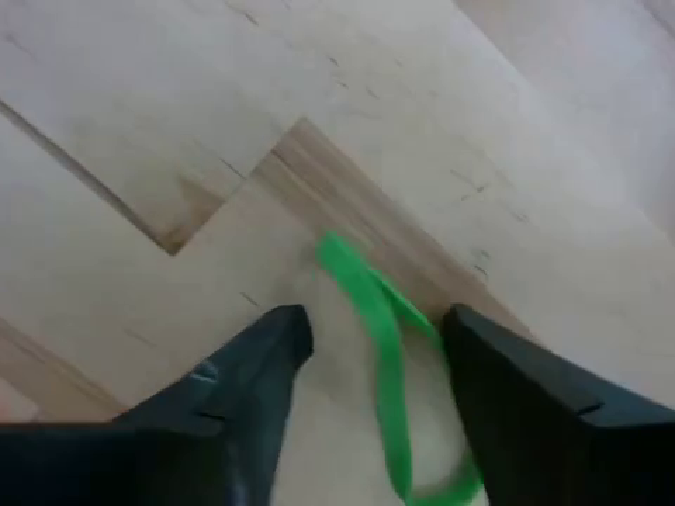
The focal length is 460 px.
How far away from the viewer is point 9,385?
0.315 ft

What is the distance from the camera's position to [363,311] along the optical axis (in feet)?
0.349

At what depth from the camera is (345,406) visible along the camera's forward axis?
0.355 feet

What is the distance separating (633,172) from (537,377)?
0.244ft

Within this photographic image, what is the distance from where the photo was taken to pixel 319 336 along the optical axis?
0.347 ft

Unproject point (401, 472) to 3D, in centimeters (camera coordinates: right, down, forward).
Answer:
(1.6, 5.4, 11.1)

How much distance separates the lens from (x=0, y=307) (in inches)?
3.72

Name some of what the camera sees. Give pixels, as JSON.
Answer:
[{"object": "thin green rubber band", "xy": [373, 331]}]

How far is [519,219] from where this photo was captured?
0.111 m

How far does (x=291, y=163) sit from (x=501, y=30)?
0.059m

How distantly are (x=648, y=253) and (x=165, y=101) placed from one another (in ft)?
0.405

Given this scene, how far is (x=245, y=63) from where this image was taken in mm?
98

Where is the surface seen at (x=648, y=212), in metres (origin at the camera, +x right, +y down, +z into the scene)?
(0.080, -0.010, 0.117)

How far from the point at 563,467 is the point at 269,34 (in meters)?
0.097

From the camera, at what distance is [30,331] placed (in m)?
0.096
